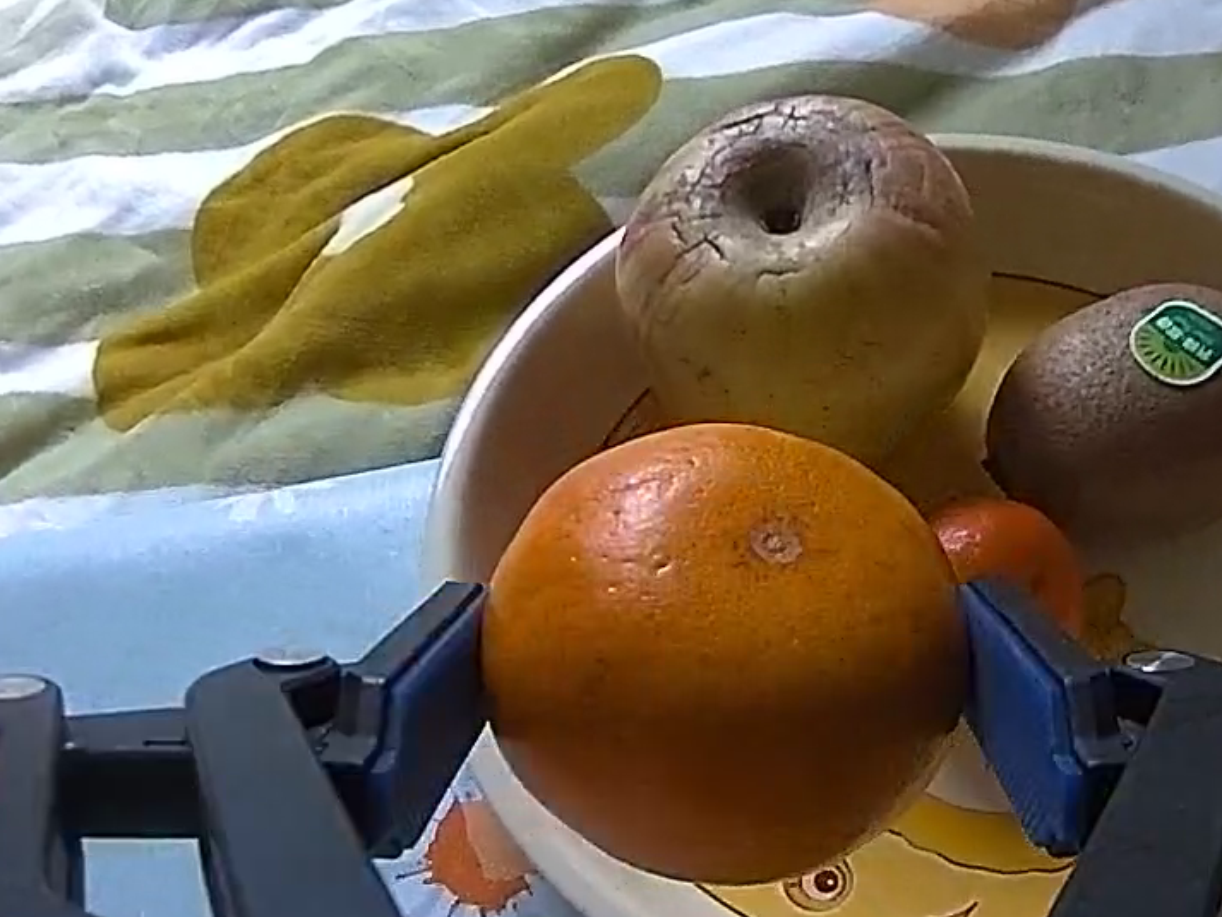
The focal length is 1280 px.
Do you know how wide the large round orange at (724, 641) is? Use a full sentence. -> The real-world width of the large round orange at (724, 641) is close to 5.1 centimetres.
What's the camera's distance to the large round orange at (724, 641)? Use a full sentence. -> From the lens, the large round orange at (724, 641) is about 12.2 centimetres away.
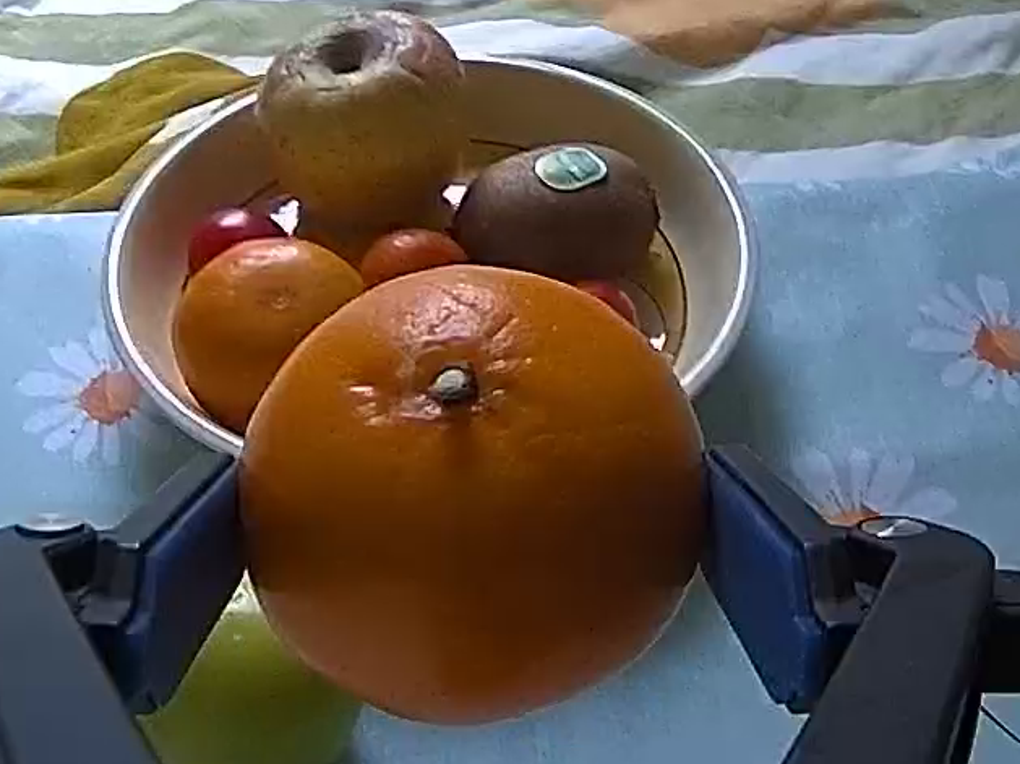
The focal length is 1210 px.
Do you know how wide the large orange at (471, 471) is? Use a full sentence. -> The real-world width of the large orange at (471, 471) is close to 5.2 centimetres.
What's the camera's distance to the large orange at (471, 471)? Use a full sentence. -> From the lens, the large orange at (471, 471) is about 12.3 centimetres away.
